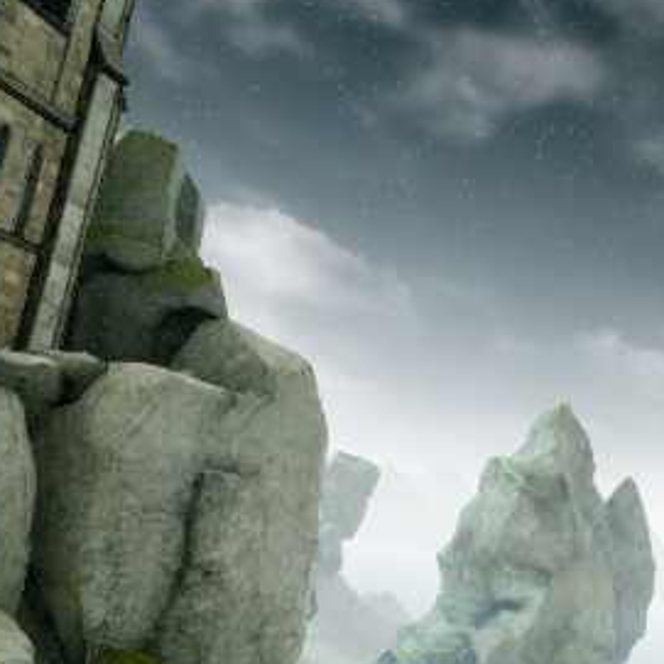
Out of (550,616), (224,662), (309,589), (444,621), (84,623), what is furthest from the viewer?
(444,621)

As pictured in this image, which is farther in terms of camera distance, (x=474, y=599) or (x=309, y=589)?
(x=474, y=599)

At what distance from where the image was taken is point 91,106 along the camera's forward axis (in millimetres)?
23733

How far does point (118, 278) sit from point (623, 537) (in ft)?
197

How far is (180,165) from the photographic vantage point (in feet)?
94.5

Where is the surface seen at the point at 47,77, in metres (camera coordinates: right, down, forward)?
(-6.96, -6.22, 23.18)

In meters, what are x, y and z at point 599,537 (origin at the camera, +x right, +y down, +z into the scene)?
(23.97, 18.56, 65.48)

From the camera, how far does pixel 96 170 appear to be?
78.7 feet

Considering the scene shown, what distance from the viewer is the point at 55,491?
61.6ft

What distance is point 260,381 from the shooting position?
2293 centimetres

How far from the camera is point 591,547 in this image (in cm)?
6431

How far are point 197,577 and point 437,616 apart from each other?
48911 millimetres

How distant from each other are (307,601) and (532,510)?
44627mm

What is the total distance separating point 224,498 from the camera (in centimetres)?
2035

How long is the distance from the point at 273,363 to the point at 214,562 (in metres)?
6.10

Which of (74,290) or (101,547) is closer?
(101,547)

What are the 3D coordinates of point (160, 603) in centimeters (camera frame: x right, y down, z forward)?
(-407, 676, 1941)

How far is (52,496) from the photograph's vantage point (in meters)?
18.8

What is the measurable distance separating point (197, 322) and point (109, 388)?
24.8 ft

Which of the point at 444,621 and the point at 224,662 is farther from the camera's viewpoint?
the point at 444,621

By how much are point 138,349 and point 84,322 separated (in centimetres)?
166

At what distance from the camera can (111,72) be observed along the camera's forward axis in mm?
23940

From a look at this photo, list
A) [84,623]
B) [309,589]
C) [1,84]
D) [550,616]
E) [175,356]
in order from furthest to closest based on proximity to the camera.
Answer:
[550,616] → [175,356] → [309,589] → [1,84] → [84,623]
